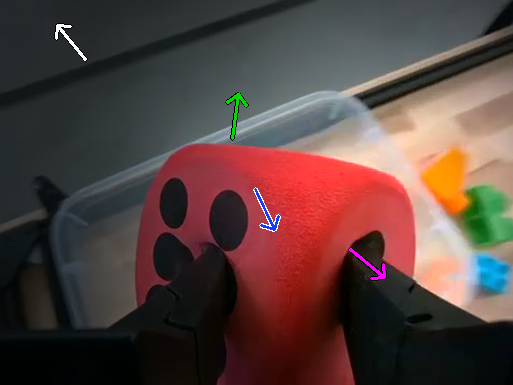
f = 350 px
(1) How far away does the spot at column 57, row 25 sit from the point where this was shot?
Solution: 1.7 metres
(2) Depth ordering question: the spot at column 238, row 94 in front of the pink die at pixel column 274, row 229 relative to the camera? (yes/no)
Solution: No
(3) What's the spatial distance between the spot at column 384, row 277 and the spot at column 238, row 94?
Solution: 1.5 metres
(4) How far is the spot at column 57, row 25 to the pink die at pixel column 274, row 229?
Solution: 2.1 metres
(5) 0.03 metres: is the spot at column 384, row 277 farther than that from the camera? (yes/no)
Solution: Yes
